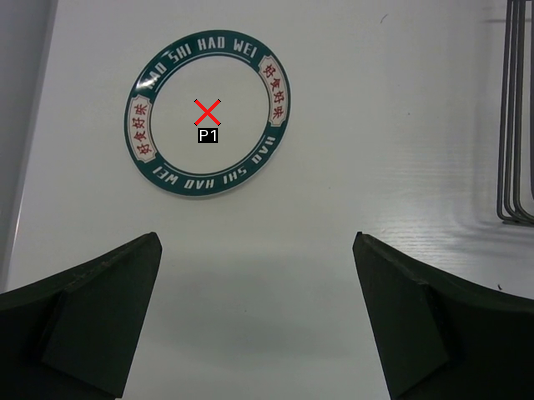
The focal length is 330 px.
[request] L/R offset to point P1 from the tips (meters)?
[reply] left: 0.058 meters
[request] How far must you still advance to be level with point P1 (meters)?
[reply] 0.213 meters
